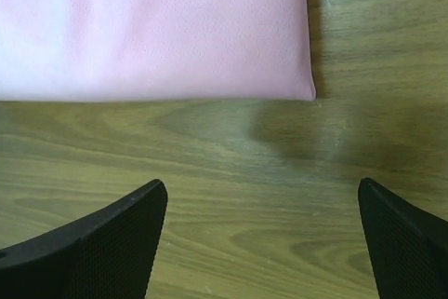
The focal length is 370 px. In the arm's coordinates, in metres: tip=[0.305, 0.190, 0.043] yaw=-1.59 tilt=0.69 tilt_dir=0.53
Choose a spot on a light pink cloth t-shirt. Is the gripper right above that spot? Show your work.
Light pink cloth t-shirt: at (99, 6)
Where the gripper would land: (285, 164)
Gap right in the picture ≈ -0.076 m
Gap up in the picture ≈ 0.072 m
Picture right, in the arm's axes = (cos(yaw), sin(yaw)) = (cos(-1.59), sin(-1.59)) = (-0.019, -1.000)
Picture up, in the arm's axes = (-sin(yaw), cos(yaw)) = (1.000, -0.019)
Move = gap right × picture right + gap up × picture up = -0.076 × (-0.019, -1.000) + 0.072 × (1.000, -0.019) = (0.073, 0.075) m
Target = tip + move = (0.305, 0.190) + (0.073, 0.075) = (0.378, 0.265) m
Distance to move = √(0.073² + 0.075²) = 0.105 m
Lined up (within 0.02 m)? 0.105 ≥ 0.02, so no
